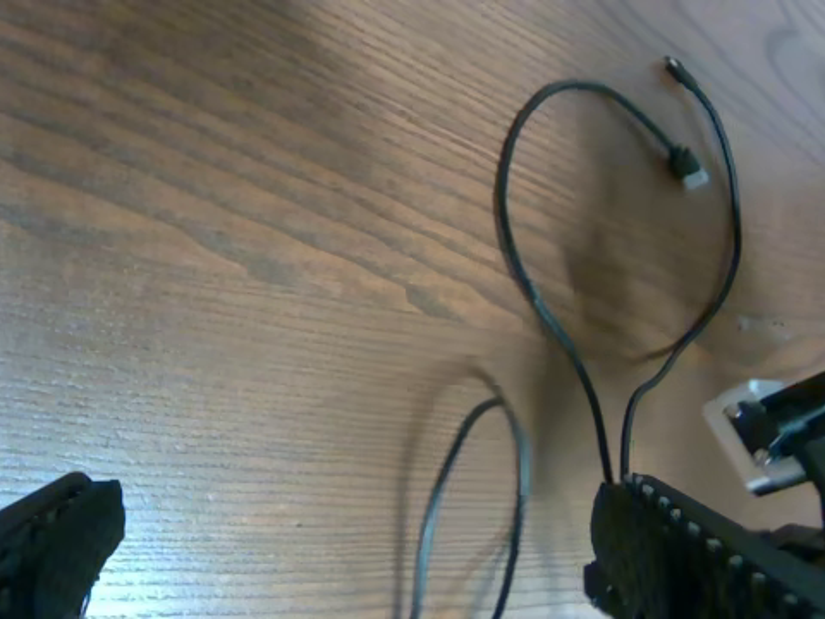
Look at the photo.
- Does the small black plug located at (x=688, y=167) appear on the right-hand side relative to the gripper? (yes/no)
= Yes.
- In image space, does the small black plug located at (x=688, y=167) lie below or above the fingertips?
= Above.
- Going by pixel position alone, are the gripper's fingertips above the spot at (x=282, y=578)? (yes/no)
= Yes.
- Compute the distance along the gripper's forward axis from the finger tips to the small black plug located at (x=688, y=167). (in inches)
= 12.2
